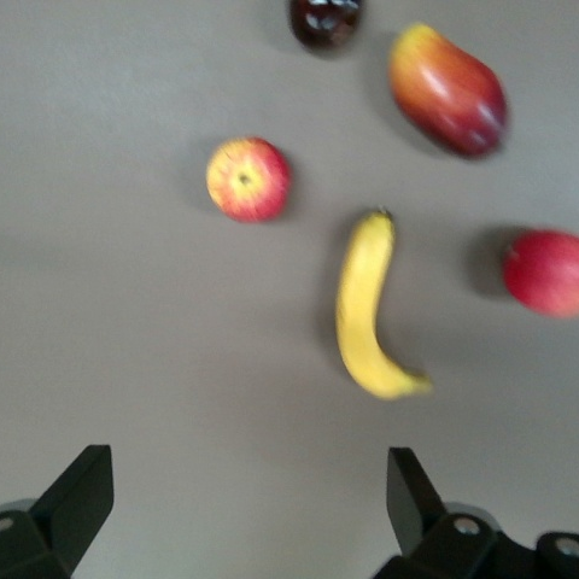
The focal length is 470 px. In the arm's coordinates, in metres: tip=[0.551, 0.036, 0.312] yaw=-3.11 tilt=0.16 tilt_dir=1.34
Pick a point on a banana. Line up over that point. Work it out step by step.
Banana: at (368, 309)
Going straight down, the gripper lands at: (280, 281)
Offset right in the picture ~ 0.083 m
Offset up in the picture ~ -0.020 m
Picture right, in the arm's axes = (cos(yaw), sin(yaw)) = (cos(-3.11), sin(-3.11)) = (-1.000, -0.032)
Picture up, in the arm's axes = (-sin(yaw), cos(yaw)) = (0.032, -1.000)
Move = offset right * picture right + offset up * picture up = 0.083 * (-1.000, -0.032) + (-0.020) * (0.032, -1.000) = (-0.084, 0.017) m
Goal = tip + move = (0.551, 0.036) + (-0.084, 0.017) = (0.467, 0.053) m
Length of the move = sqrt((-0.084)**2 + 0.017**2) = 0.086 m
Lined up before moving (within 0.02 m)? 0.086 >= 0.02, so no
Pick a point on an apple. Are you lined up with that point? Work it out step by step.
Apple: at (247, 180)
Going straight down, the gripper lands at: (280, 281)
Offset right in the picture ~ -0.022 m
Offset up in the picture ~ 0.100 m
Picture right, in the arm's axes = (cos(yaw), sin(yaw)) = (cos(-3.11), sin(-3.11)) = (-1.000, -0.032)
Picture up, in the arm's axes = (-sin(yaw), cos(yaw)) = (0.032, -1.000)
Move = offset right * picture right + offset up * picture up = -0.022 * (-1.000, -0.032) + 0.100 * (0.032, -1.000) = (0.025, -0.099) m
Goal = tip + move = (0.551, 0.036) + (0.025, -0.099) = (0.576, -0.063) m
Length of the move = sqrt(0.025**2 + (-0.099)**2) = 0.102 m
Lined up (within 0.02 m)? 0.102 >= 0.02, so no
